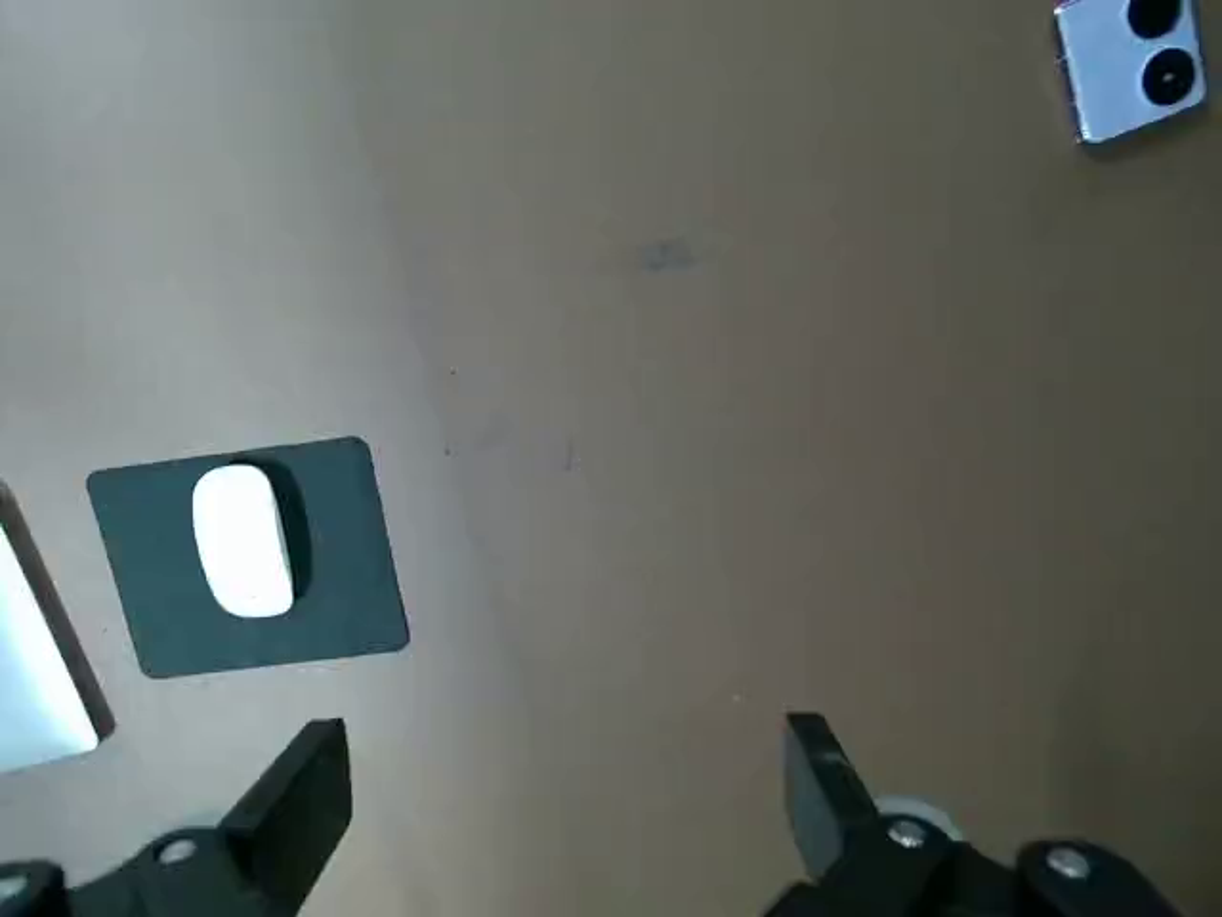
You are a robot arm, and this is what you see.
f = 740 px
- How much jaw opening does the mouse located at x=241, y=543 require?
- approximately 0.064 m
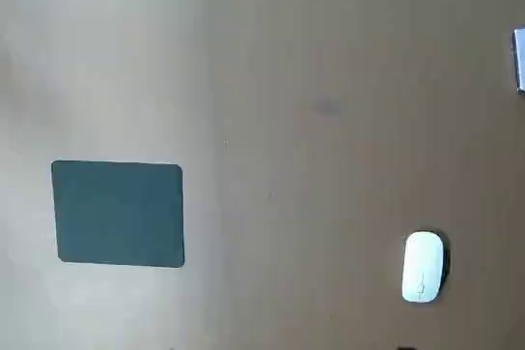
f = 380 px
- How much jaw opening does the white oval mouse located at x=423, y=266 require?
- approximately 0.058 m
